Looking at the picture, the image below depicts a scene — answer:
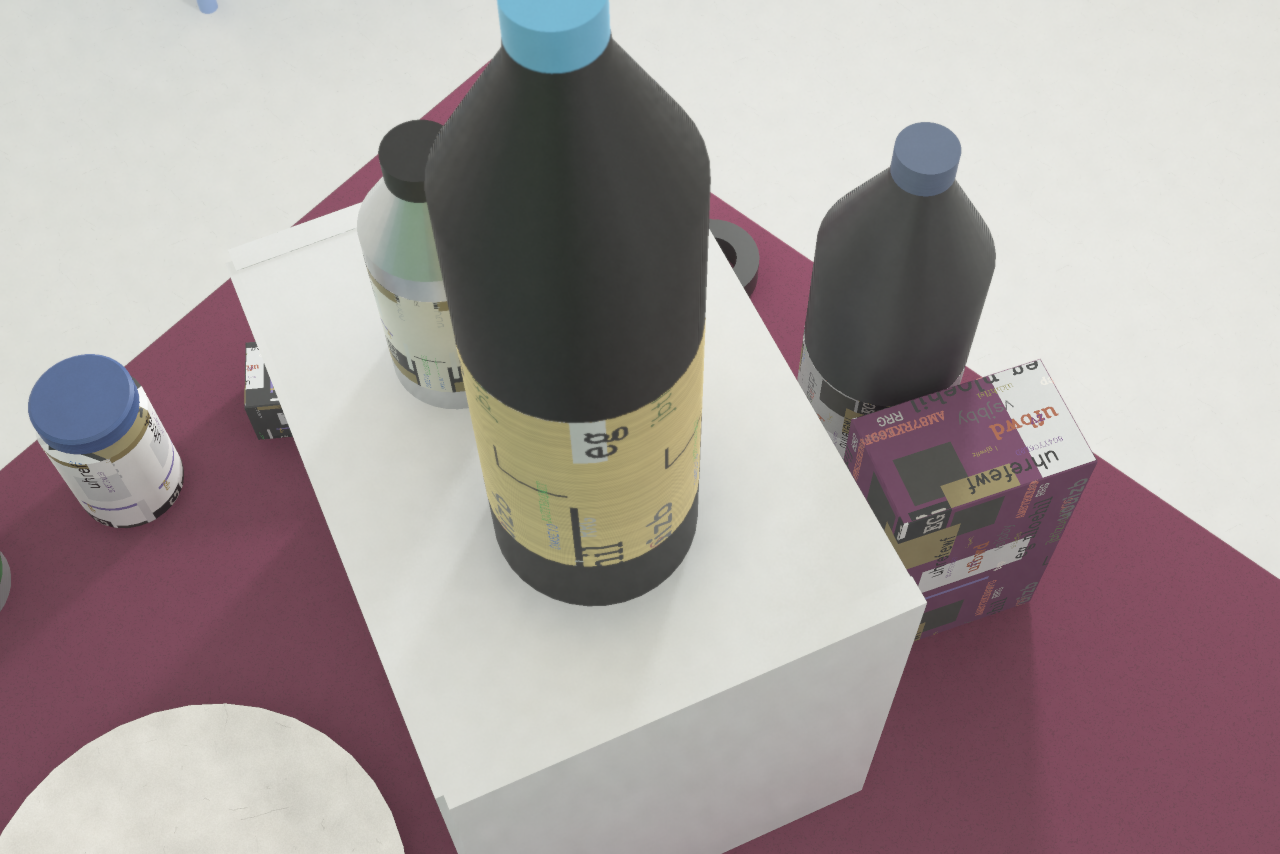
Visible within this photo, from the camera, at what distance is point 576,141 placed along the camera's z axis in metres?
0.458

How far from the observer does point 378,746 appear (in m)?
0.928

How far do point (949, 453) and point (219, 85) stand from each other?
181.6 centimetres

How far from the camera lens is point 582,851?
2.540 feet

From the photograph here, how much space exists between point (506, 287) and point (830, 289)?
1.112ft

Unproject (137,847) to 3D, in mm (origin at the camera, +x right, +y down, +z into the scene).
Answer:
(-274, 229, 897)

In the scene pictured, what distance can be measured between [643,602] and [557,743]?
70 millimetres

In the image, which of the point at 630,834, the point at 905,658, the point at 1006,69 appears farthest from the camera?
the point at 1006,69

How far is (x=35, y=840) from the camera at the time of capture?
887mm

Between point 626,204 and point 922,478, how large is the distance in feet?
1.233

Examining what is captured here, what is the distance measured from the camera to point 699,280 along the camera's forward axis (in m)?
0.526

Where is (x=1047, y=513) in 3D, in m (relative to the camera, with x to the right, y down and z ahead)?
(0.211, 0.045, 0.851)

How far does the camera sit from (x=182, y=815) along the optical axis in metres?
0.906

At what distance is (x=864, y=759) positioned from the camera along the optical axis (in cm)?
85.8

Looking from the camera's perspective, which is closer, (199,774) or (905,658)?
(905,658)

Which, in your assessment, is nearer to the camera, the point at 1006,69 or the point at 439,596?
the point at 439,596

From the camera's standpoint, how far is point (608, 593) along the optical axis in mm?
675
